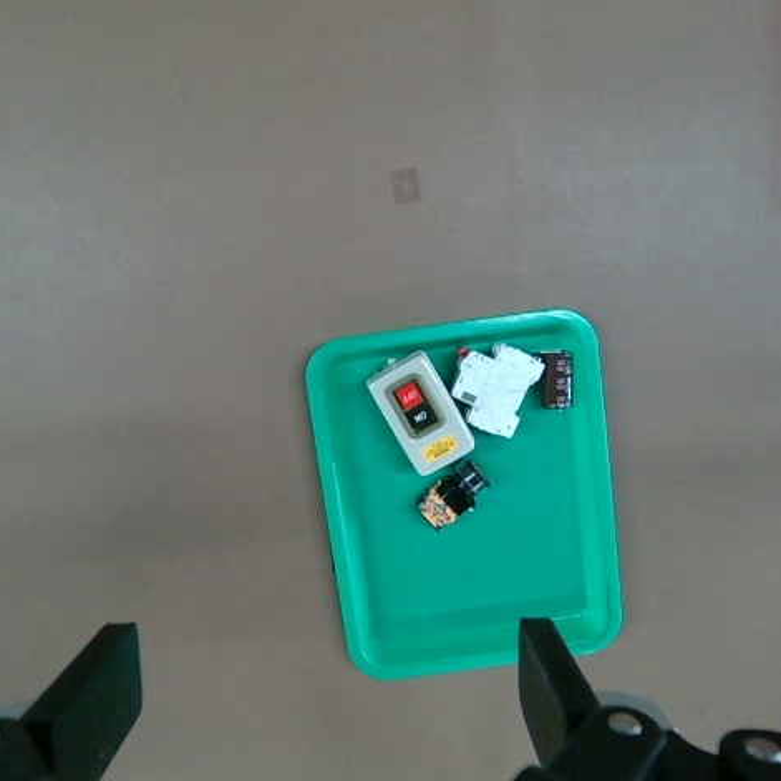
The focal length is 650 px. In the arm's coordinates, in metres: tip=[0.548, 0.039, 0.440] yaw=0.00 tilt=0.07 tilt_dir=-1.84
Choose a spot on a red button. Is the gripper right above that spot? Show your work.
Red button: pixel (410, 395)
Going straight down, the gripper lands at: (370, 390)
Gap right in the picture ≈ 0.034 m
Gap up in the picture ≈ -0.005 m
Picture right, in the arm's axes = (cos(yaw), sin(yaw)) = (cos(0.00), sin(0.00)) = (1.000, 0.000)
Picture up, in the arm's axes = (-sin(yaw), cos(yaw)) = (0.000, 1.000)
Move = gap right × picture right + gap up × picture up = 0.034 × (1.000, 0.000) + (-0.005) × (0.000, 1.000) = (0.034, -0.005) m
Target = tip + move = (0.548, 0.039) + (0.034, -0.005) = (0.582, 0.034) m
Distance to move = √(0.034² + (-0.005)²) = 0.034 m
Lined up (within 0.02 m)? 0.034 ≥ 0.02, so no
